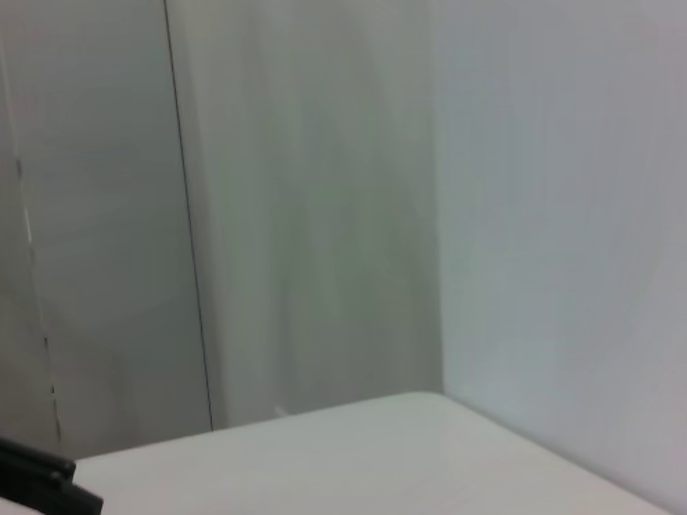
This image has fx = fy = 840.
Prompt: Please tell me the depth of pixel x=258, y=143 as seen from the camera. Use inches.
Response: Around 49.5 inches

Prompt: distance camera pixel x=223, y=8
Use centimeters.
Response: Around 129.0 centimeters

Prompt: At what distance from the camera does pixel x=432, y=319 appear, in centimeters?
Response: Around 88.0 centimeters

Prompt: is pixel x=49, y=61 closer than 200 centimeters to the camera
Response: Yes

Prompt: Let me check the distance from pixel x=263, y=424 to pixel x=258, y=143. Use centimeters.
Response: Around 59.2 centimeters

